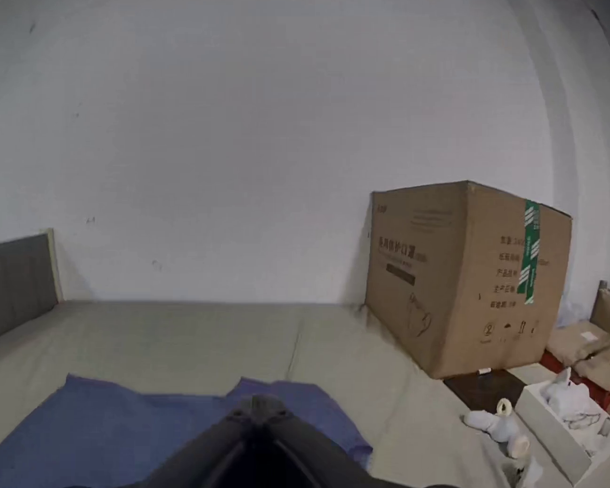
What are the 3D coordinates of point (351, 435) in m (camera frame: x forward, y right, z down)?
(0.393, 0.099, 0.332)

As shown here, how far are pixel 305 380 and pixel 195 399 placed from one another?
0.256 m

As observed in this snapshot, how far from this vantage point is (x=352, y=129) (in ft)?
3.614

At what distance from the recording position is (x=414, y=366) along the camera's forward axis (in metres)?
0.658

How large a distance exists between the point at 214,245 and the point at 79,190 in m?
0.732

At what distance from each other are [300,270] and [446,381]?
72.3 cm

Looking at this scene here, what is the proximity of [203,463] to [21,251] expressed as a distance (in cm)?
132.2

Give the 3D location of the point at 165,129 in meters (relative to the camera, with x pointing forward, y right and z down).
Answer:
(0.986, -0.569, -0.516)

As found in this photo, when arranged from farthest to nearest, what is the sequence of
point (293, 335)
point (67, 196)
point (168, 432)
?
point (67, 196) → point (293, 335) → point (168, 432)

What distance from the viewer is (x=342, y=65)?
1.061 meters

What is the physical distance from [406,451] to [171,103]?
1379 millimetres

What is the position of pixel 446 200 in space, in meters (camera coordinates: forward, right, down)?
(0.635, 0.365, -0.119)

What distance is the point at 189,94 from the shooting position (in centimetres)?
98.4

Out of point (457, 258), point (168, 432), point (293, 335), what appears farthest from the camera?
point (293, 335)

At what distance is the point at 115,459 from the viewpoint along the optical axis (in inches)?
9.71

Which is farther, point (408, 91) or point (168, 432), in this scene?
point (408, 91)

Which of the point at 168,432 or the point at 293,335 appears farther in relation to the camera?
the point at 293,335

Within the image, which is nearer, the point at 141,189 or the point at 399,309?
the point at 399,309

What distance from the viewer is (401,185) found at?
115.6cm

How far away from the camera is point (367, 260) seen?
3.863ft

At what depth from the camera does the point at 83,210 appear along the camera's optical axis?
37.51 inches

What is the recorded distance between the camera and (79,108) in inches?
35.00

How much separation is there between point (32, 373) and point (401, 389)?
96.0 cm
